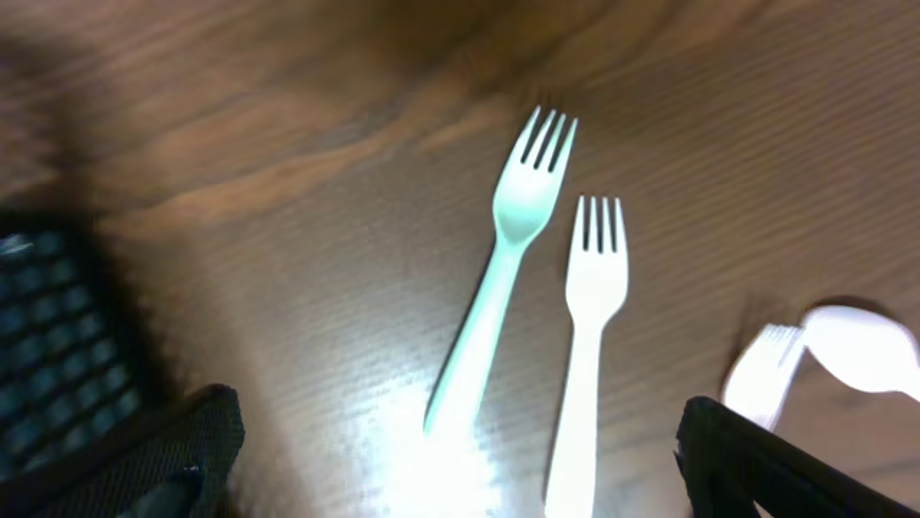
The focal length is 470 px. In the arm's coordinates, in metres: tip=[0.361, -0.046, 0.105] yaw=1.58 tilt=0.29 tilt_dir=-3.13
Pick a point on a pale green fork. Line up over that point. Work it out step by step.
Pale green fork: at (502, 274)
Spot straight below the gripper: (457, 301)
Gap right in the picture ≈ 0.019 m
Gap up in the picture ≈ 0.013 m
Picture right, in the arm's axes = (cos(yaw), sin(yaw)) = (cos(1.58), sin(1.58)) = (-0.009, 1.000)
Picture up, in the arm's axes = (-sin(yaw), cos(yaw)) = (-1.000, -0.009)
Move = gap right * picture right + gap up * picture up = 0.019 * (-0.009, 1.000) + 0.013 * (-1.000, -0.009) = (-0.013, 0.019) m
New position = tip + move = (0.361, -0.046) + (-0.013, 0.019) = (0.348, -0.027) m
Length of the move = sqrt((-0.013)^2 + 0.019^2) = 0.023 m
Lined up before moving (within 0.02 m)? 0.023 >= 0.02, so no
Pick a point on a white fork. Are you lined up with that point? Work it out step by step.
White fork: at (584, 346)
Spot straight below the gripper: (457, 301)
Gap right in the picture ≈ 0.057 m
Gap up in the picture ≈ -0.021 m
Picture right, in the arm's axes = (cos(yaw), sin(yaw)) = (cos(1.58), sin(1.58)) = (-0.009, 1.000)
Picture up, in the arm's axes = (-sin(yaw), cos(yaw)) = (-1.000, -0.009)
Move = gap right * picture right + gap up * picture up = 0.057 * (-0.009, 1.000) + (-0.021) * (-1.000, -0.009) = (0.020, 0.057) m
New position = tip + move = (0.361, -0.046) + (0.020, 0.057) = (0.381, 0.011) m
Length of the move = sqrt(0.020^2 + 0.057^2) = 0.060 m
Lined up (within 0.02 m)? 0.060 >= 0.02, so no
